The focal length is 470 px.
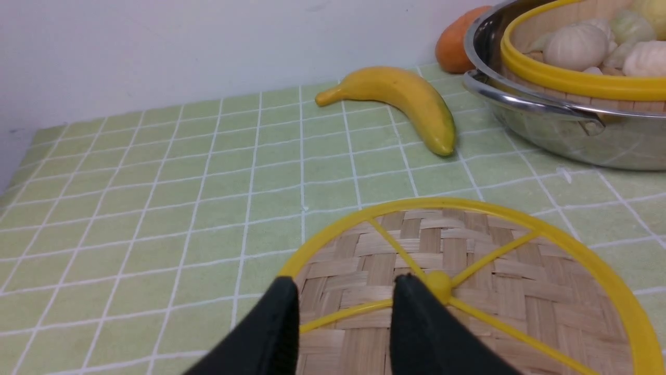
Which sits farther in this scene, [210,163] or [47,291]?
[210,163]

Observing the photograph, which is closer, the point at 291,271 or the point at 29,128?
the point at 291,271

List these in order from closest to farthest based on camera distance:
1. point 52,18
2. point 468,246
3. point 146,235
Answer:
point 468,246
point 146,235
point 52,18

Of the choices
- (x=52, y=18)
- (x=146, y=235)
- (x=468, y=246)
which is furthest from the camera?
(x=52, y=18)

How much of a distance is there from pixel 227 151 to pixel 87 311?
19.2cm

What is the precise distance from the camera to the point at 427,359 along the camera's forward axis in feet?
0.274

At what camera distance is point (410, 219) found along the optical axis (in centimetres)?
33.2

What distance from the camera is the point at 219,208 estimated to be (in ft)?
1.276

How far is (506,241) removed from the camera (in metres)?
0.299

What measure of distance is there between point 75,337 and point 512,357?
26.4cm

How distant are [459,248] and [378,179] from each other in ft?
0.380

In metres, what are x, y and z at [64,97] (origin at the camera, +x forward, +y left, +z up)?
(0.520, 0.298, 0.105)

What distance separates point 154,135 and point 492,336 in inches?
15.52

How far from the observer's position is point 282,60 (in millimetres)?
533

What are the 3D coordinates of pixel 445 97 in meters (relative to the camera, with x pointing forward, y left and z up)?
(0.489, -0.114, 0.100)

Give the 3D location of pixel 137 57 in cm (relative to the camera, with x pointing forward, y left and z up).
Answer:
(50.6, 21.2, 14.6)

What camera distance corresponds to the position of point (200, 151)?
460 mm

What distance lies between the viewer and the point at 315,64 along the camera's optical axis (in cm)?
54.1

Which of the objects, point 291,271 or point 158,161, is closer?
point 291,271

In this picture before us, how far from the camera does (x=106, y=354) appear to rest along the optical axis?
0.291m

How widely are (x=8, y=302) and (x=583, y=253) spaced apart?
0.388 metres

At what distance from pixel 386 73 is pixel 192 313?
1.000 ft

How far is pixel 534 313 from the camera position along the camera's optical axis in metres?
0.250
